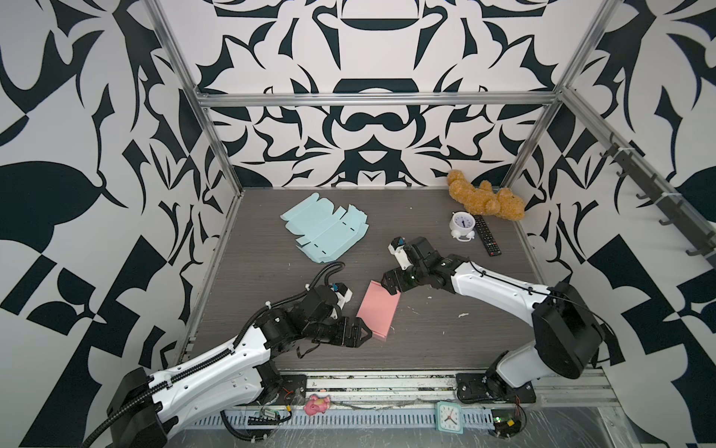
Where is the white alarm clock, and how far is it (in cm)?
(462, 223), 109.0 cm
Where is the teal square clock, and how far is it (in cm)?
(449, 414), 70.1 cm
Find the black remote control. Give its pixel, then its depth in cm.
(493, 249), 103.8 cm
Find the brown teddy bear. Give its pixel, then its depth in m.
(483, 199), 1.088 m
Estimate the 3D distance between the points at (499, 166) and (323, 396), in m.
1.079
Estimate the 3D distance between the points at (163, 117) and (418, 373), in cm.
103.2
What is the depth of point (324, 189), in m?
1.278
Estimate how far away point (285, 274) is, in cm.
97.9
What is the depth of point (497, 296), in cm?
53.8
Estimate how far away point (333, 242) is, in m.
1.057
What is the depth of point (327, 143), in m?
1.126
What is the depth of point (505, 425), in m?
0.718
